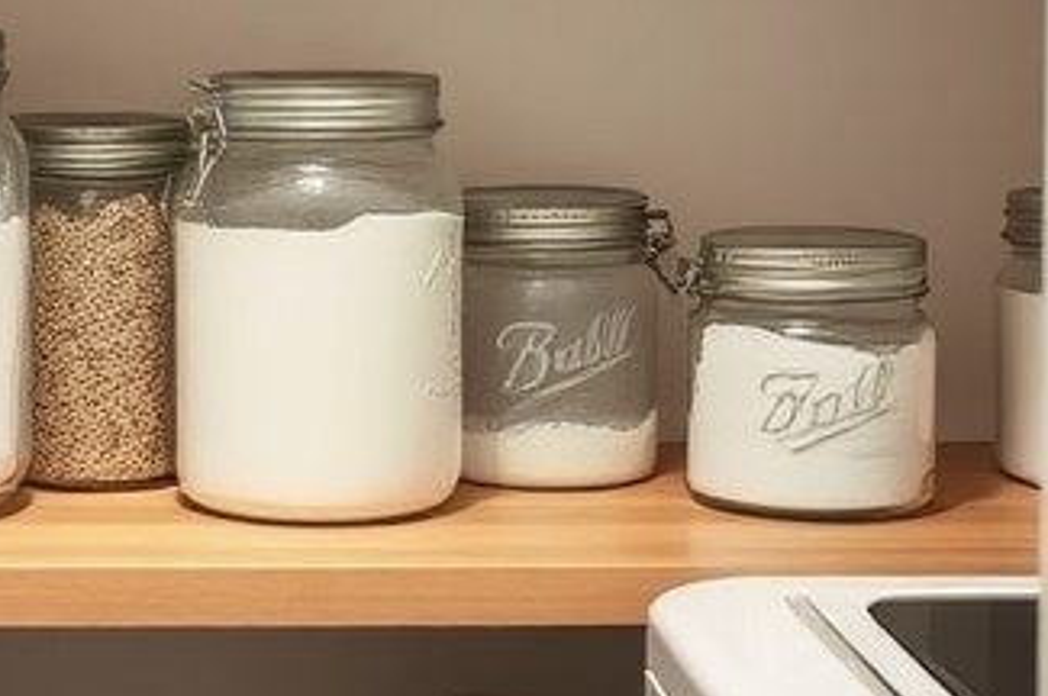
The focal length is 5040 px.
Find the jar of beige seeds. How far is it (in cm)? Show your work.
Position in the image: (101, 298)
Edges: (101, 114), (101, 488)
Size in pixels = 488 − 114 = 374 px
Actual size ≈ 15.8 cm
Distance = focal length × actual size ÷ size in pixels = 5040 × 15.8 ÷ 374 = 212.9 cm
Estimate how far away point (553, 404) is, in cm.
215.4
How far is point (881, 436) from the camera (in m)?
2.069
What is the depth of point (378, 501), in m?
2.054
